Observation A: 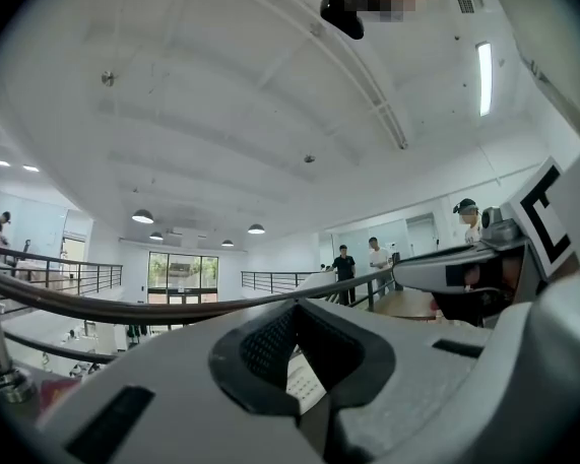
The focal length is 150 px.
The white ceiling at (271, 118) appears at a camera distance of 244 cm.
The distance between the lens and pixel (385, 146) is 297 cm.
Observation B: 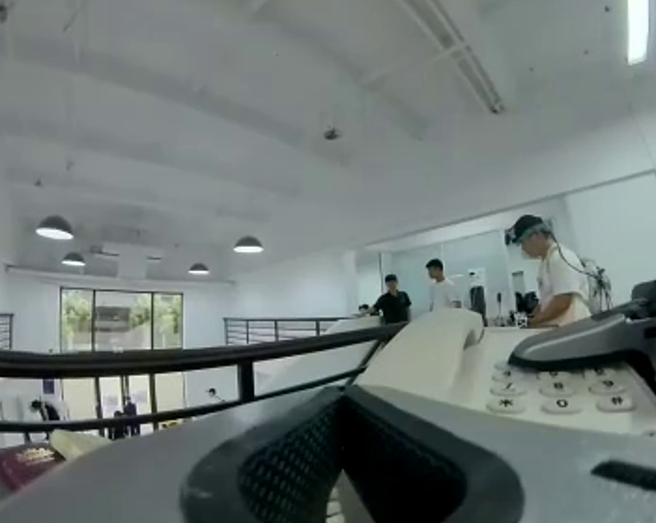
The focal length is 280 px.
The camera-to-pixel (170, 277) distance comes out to 712 cm.
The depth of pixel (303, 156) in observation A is 355 cm.
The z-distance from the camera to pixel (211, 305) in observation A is 60 cm.
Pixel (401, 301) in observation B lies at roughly 423 cm from the camera.
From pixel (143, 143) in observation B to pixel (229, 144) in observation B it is 139 cm.
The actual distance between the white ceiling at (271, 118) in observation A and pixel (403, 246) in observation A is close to 517 cm.
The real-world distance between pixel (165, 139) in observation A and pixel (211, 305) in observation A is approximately 385 cm.
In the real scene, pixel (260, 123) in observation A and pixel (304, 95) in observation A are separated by 99 cm, point to point.
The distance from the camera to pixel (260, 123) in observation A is 254 cm.
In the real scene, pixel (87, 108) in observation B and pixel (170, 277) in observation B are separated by 504 cm, point to point.
